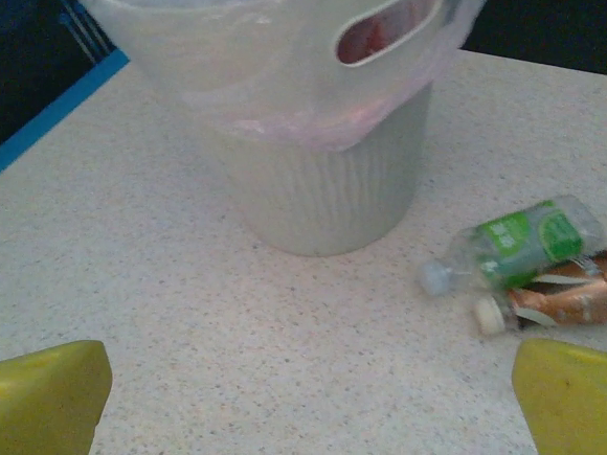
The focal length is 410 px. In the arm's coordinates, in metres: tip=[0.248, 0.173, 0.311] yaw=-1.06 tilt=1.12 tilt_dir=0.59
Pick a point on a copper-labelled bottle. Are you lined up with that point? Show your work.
Copper-labelled bottle: at (575, 293)
Where the gripper would land if it went straight down: below the image
Gap right in the image ≈ 0.181 m
Gap up in the image ≈ 0.118 m
Image right, in the arm's axes = (cos(yaw), sin(yaw)) = (cos(-1.06), sin(-1.06)) = (0.489, -0.872)
Image up, in the arm's axes = (-sin(yaw), cos(yaw)) = (0.872, 0.489)
Move = gap right × image right + gap up × image up = 0.181 × (0.489, -0.872) + 0.118 × (0.872, 0.489) = (0.191, -0.100) m
Target = tip + move = (0.248, 0.173) + (0.191, -0.100) = (0.439, 0.073) m
Length of the move = √(0.191² + (-0.100)²) = 0.216 m
Lined up (within 0.02 m)? 0.216 ≥ 0.02, so no
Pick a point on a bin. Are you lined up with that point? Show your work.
Bin: at (313, 110)
Where the gripper would land if it went straight down: below the image
Gap right in the image ≈ -0.009 m
Gap up in the image ≈ 0.180 m
Image right, in the arm's axes = (cos(yaw), sin(yaw)) = (cos(-1.06), sin(-1.06)) = (0.489, -0.872)
Image up, in the arm's axes = (-sin(yaw), cos(yaw)) = (0.872, 0.489)
Move = gap right × image right + gap up × image up = -0.009 × (0.489, -0.872) + 0.180 × (0.872, 0.489) = (0.153, 0.096) m
Target = tip + move = (0.248, 0.173) + (0.153, 0.096) = (0.401, 0.269) m
Length of the move = √(0.153² + 0.096²) = 0.181 m
Lined up (within 0.02 m)? 0.181 ≥ 0.02, so no
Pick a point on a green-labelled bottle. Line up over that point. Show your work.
Green-labelled bottle: at (517, 246)
Where the gripper would land if it went straight down: below the image
Gap right in the image ≈ 0.147 m
Gap up in the image ≈ 0.162 m
Image right, in the arm's axes = (cos(yaw), sin(yaw)) = (cos(-1.06), sin(-1.06)) = (0.489, -0.872)
Image up, in the arm's axes = (-sin(yaw), cos(yaw)) = (0.872, 0.489)
Move = gap right × image right + gap up × image up = 0.147 × (0.489, -0.872) + 0.162 × (0.872, 0.489) = (0.213, -0.049) m
Target = tip + move = (0.248, 0.173) + (0.213, -0.049) = (0.461, 0.124) m
Length of the move = √(0.213² + (-0.049)²) = 0.219 m
Lined up to begin with (within 0.02 m)? 0.219 ≥ 0.02, so no
